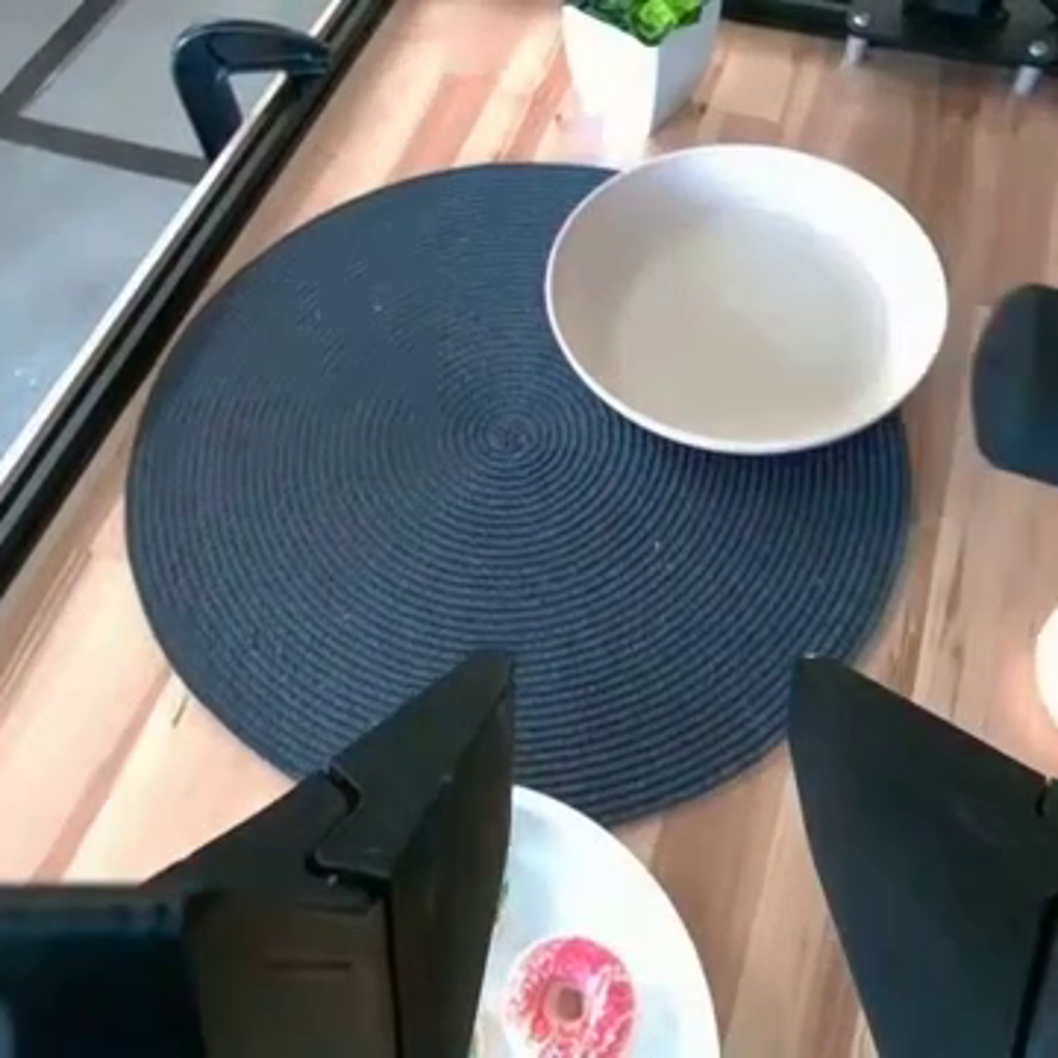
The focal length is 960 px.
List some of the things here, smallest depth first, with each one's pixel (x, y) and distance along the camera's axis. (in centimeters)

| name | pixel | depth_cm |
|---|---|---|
| pink frosted donut | [568, 997] | 33.8 |
| white plate | [565, 874] | 36.4 |
| dark blue round placemat | [374, 462] | 47.1 |
| white bowl | [733, 298] | 51.2 |

